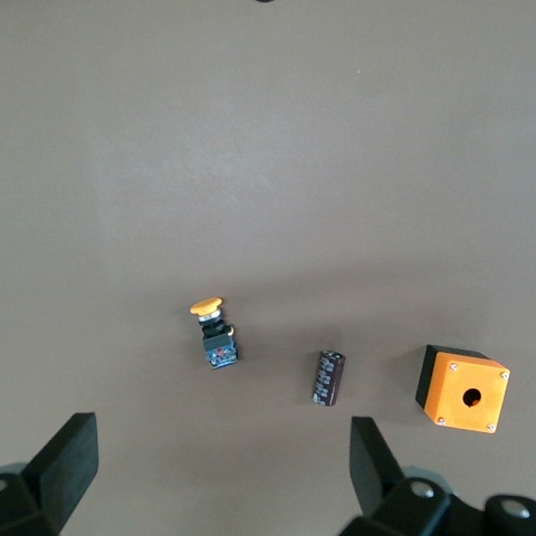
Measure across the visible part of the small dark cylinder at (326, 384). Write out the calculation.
Physical size ~ 6.8 cm
Edge pixels: (322, 405), (333, 351)
Size in pixels = sqrt((333 - 322)**2 + (405 - 351)**2) = 55 px
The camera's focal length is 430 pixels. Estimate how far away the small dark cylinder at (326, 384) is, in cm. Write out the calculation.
Depth = focal length * physical size / size in pixels = 430 * 6.8 / 55 = 53.2 cm
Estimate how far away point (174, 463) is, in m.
0.564
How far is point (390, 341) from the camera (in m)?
0.539
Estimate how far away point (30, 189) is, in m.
0.516
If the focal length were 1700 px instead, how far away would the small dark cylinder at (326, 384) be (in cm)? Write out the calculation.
Depth = focal length * physical size / size in pixels = 1700 * 6.8 / 55 = 210.2 cm
